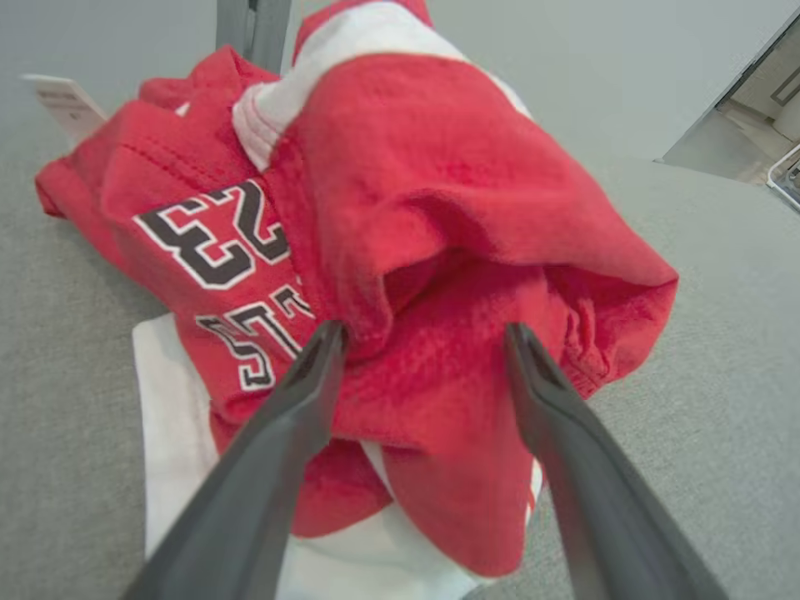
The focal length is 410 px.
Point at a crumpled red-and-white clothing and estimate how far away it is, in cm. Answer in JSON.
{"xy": [442, 166], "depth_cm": 9.5}
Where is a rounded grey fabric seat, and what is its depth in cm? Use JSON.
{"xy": [752, 375], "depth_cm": 27.7}
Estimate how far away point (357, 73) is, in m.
0.100
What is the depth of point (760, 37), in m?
0.790
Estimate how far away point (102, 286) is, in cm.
16.2
